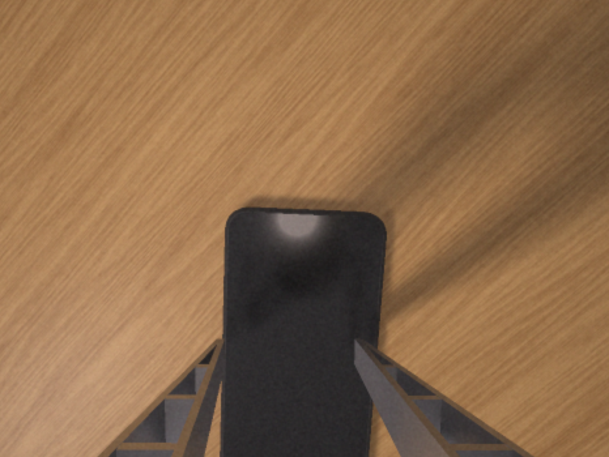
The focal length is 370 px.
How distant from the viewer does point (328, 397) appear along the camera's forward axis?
0.165m

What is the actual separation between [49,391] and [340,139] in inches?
7.32

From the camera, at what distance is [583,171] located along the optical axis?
6.52 inches

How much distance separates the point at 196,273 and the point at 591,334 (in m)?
0.173

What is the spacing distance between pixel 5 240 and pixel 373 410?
19.1 cm

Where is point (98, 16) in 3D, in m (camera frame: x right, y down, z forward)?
(-0.089, -0.091, 0.153)

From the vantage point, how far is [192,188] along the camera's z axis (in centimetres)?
16.2

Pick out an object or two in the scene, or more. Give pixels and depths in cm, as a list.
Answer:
- phone [298, 357]: 16.3 cm

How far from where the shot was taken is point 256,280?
159 millimetres

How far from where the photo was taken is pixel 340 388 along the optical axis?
16.5 cm

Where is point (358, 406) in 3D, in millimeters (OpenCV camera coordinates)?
(23, 79, 166)

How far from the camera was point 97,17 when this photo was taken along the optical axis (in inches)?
6.04

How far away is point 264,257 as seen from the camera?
158 millimetres

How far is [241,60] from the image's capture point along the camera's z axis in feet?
0.515

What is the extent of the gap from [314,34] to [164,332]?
0.148m
